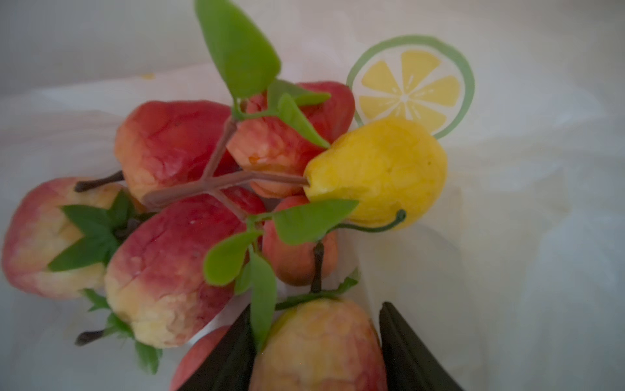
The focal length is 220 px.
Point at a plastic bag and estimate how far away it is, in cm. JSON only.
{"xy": [502, 277], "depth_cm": 12.1}
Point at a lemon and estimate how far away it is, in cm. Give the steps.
Pixel: (382, 166)
Edge pixels: (345, 134), (413, 221)
Size in the image = √((413 − 345)² + (221 − 134)²) = 110 px
True size ≈ 4.7 cm
Distance = focal length × true size ÷ size in the image = 220 × 4.7 ÷ 110 = 9.4 cm
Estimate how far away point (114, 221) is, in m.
0.102
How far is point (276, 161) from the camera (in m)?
0.096
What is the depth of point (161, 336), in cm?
8.8
